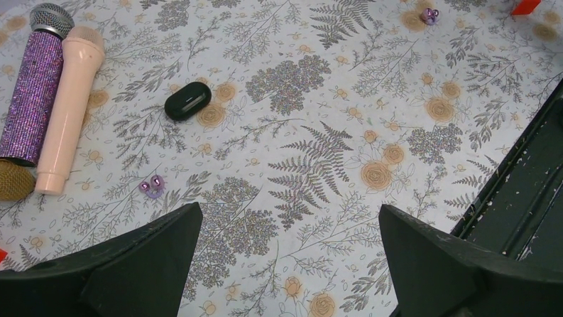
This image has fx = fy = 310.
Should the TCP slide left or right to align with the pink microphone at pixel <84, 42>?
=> left
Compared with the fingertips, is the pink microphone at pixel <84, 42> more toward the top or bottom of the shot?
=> top
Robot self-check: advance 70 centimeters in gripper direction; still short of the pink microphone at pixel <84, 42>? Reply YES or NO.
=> NO
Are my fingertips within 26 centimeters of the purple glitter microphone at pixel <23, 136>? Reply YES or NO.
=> NO
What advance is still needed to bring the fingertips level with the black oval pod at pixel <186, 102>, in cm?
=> 24.7 centimeters
